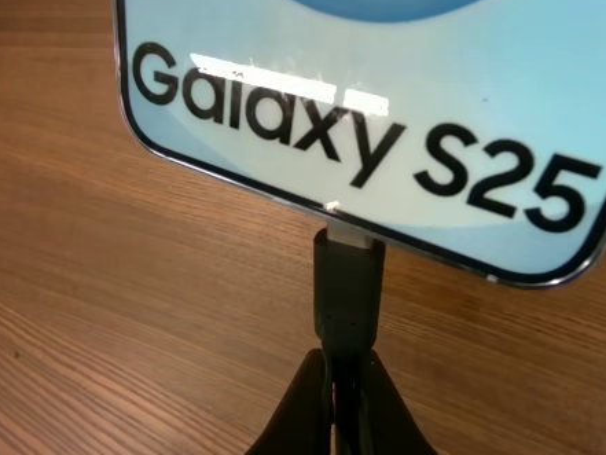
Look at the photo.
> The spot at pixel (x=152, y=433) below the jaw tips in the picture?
Yes.
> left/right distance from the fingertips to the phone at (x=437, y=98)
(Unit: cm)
1.1 cm to the right to line up with the phone at (x=437, y=98).
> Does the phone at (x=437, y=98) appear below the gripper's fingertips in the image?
No.
